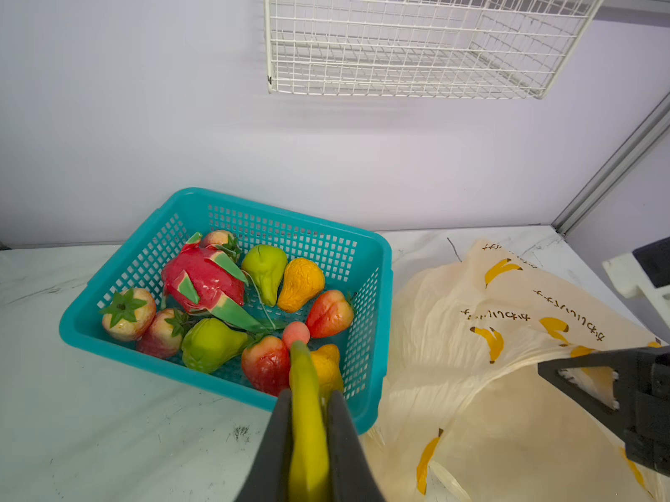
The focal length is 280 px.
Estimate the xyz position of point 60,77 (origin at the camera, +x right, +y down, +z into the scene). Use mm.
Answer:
(-340, -201, 318)

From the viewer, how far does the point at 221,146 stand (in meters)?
0.422

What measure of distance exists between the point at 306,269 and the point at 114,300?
0.244 m

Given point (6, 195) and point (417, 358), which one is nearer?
point (417, 358)

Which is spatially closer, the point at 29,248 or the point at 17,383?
the point at 17,383

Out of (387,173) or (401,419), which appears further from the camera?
(387,173)

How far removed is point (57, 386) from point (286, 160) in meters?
0.427

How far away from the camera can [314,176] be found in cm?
49.4

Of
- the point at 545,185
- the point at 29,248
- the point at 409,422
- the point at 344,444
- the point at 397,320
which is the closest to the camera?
the point at 344,444

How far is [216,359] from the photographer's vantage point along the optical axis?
0.336m

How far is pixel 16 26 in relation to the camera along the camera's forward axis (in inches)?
10.98

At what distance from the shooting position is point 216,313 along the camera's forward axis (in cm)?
36.4

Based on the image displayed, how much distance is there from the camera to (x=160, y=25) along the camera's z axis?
1.013ft

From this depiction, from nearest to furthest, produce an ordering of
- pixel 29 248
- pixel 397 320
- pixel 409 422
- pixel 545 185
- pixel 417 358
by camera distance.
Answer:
pixel 409 422, pixel 417 358, pixel 397 320, pixel 29 248, pixel 545 185

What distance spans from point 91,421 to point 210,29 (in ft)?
1.515

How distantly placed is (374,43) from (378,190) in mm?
234

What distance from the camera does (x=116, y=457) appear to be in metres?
0.301

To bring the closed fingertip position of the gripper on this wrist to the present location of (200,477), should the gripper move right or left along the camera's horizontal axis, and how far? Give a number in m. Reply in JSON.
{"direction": "left", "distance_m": 0.142}

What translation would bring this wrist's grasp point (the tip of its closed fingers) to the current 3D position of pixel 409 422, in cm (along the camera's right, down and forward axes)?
(7.8, 10.2, 18.1)

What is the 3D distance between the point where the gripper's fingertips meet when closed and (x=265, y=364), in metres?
0.277

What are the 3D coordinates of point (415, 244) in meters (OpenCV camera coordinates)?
(0.160, -0.013, 0.593)

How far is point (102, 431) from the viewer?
0.313 m

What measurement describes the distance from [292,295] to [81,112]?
371 millimetres

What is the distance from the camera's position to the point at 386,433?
28.3 centimetres

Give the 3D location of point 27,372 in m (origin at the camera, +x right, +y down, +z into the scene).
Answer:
(-0.400, 0.147, 0.334)

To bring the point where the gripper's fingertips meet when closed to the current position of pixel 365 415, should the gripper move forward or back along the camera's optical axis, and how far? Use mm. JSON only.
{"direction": "forward", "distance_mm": 182}

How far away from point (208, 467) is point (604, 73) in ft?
2.519
